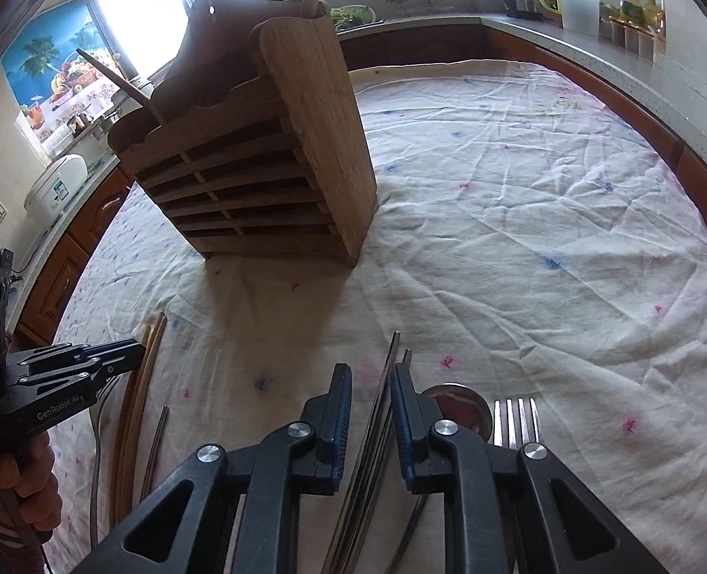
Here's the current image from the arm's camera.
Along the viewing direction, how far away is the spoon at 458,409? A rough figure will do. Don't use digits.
Ninety-six millimetres

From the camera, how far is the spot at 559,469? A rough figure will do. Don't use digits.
Forty-eight millimetres

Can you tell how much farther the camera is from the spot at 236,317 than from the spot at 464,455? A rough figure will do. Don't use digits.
One hundred twenty millimetres

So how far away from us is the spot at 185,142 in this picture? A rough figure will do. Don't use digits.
One hundred twenty-three millimetres

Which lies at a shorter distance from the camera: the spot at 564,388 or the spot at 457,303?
The spot at 564,388

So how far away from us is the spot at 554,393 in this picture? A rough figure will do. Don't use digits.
One hundred one millimetres

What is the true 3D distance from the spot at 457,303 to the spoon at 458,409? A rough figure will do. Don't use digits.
Fifty-nine millimetres

